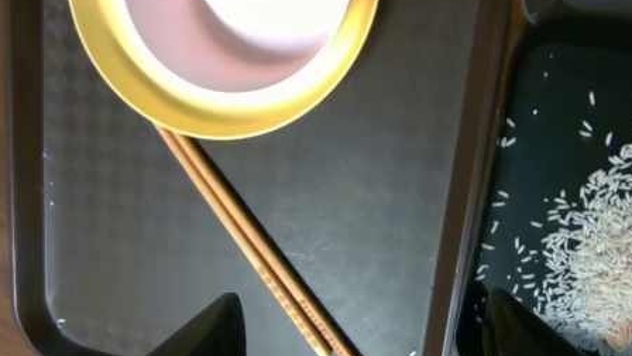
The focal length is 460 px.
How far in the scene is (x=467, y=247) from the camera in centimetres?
26.2

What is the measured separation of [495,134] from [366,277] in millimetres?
116

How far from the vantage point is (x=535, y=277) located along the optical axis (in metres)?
0.256

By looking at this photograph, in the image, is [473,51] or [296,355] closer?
[473,51]

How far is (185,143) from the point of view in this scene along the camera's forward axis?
0.975 ft

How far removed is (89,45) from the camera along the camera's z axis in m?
0.276

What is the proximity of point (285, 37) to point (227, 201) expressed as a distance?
0.108m

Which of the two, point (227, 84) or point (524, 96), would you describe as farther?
point (227, 84)

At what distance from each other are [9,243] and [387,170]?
27.1 cm

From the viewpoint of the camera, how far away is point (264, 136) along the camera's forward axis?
11.23 inches

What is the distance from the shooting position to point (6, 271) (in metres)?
0.367

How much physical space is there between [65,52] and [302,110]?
176mm

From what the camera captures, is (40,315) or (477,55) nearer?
(477,55)

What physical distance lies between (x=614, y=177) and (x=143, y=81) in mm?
274

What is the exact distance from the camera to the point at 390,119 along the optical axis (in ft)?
0.858

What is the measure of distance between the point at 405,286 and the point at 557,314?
8.9 centimetres

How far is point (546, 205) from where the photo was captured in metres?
0.246

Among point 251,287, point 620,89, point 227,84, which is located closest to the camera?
point 620,89

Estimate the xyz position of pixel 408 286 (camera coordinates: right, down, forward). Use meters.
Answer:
(0.057, 0.066, 0.277)

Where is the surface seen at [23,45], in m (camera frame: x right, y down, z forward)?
(-0.193, -0.088, 0.316)

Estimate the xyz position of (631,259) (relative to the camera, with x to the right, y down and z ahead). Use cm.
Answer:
(16.9, 4.4, 23.1)

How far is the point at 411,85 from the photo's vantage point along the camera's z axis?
254 mm

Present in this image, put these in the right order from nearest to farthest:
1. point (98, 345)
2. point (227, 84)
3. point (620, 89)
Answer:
point (620, 89) → point (227, 84) → point (98, 345)
